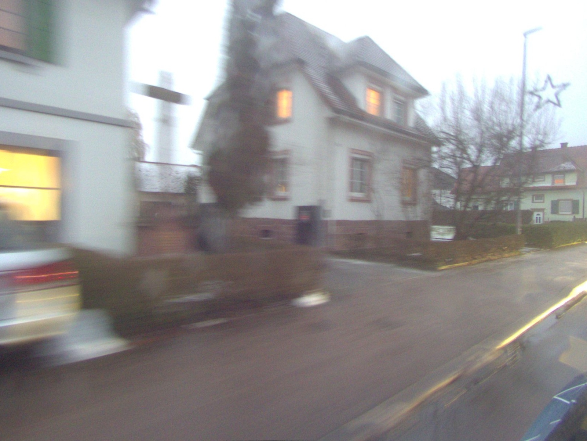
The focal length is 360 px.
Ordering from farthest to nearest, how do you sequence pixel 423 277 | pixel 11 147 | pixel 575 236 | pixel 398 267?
pixel 575 236 > pixel 398 267 > pixel 423 277 > pixel 11 147

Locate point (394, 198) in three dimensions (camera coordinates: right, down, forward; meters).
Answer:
(4.14, -0.89, 15.31)

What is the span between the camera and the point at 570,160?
45319 mm

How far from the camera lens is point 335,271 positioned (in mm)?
8551

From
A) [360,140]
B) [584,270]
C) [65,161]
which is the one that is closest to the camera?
[65,161]

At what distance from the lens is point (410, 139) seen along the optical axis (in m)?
16.0

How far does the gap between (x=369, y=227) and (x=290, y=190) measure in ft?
11.0

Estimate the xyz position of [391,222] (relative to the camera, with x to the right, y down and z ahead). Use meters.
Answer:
(3.99, 0.08, 15.16)

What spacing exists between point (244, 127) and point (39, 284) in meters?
4.04

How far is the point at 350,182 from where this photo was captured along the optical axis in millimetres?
16178

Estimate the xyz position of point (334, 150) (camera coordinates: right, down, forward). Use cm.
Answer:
(136, -228, 1245)

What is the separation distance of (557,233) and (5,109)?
69.3 ft

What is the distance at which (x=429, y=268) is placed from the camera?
376 inches

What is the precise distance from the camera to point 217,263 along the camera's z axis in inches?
185

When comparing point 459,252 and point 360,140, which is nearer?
point 459,252

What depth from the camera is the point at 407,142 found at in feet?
52.4

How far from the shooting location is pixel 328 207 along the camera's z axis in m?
12.5

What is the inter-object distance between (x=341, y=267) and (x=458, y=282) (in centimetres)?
265

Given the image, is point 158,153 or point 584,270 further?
point 584,270

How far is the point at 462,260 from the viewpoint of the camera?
10591 mm

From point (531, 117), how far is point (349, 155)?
232 inches

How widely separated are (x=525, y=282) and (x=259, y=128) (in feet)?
22.7

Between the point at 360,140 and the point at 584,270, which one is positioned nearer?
the point at 584,270
